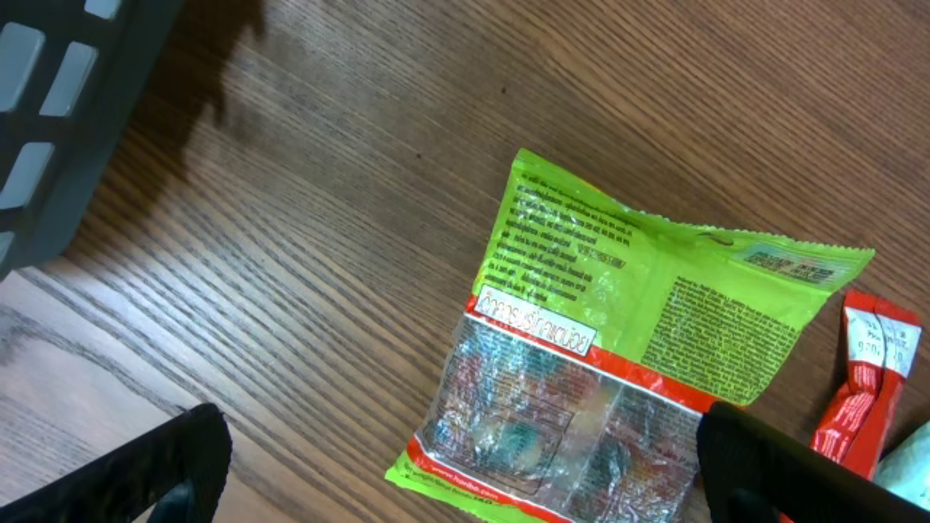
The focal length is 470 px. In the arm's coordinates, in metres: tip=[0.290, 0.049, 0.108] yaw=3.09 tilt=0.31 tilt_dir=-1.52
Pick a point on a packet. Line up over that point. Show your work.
Packet: pixel (634, 320)
Going straight down, the gripper lands at: (472, 307)
Offset right in the image ~ 0.065 m
Offset up in the image ~ -0.002 m
Image right, in the arm's axes = (cos(yaw), sin(yaw)) = (cos(3.09), sin(3.09)) = (-0.999, 0.052)
Image up, in the arm's axes = (-sin(yaw), cos(yaw)) = (-0.052, -0.999)
Move = offset right * image right + offset up * image up = 0.065 * (-0.999, 0.052) + (-0.002) * (-0.052, -0.999) = (-0.065, 0.005) m
Target = tip + move = (0.290, 0.049) + (-0.065, 0.005) = (0.225, 0.054) m
Length of the move = sqrt((-0.065)**2 + 0.005**2) = 0.065 m
Lined up already (within 0.02 m)? 0.065 >= 0.02, so no
